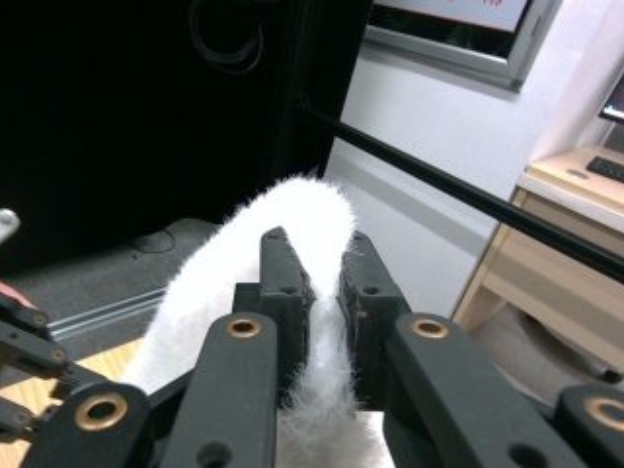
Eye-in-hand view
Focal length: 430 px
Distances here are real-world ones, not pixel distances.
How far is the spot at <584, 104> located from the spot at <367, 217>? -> 0.76 m
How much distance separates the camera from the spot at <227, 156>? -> 1.71 m
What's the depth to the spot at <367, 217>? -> 1.68 m
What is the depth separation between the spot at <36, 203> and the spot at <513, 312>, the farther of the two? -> 0.61 m
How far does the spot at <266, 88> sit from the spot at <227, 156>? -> 0.32 m
